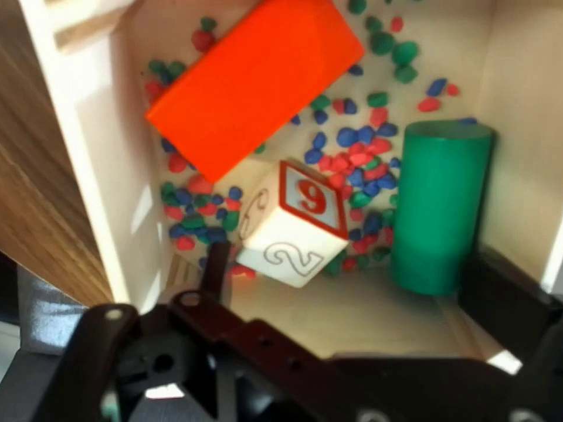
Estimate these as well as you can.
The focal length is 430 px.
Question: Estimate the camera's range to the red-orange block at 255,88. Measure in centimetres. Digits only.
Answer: 13.7

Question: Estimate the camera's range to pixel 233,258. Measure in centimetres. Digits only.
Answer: 16.3

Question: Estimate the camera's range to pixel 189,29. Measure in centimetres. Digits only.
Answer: 14.4

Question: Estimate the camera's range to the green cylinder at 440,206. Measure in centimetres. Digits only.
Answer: 15.5

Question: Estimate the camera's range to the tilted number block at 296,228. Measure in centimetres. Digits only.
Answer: 15.1

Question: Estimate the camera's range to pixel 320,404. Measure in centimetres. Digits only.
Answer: 7.2

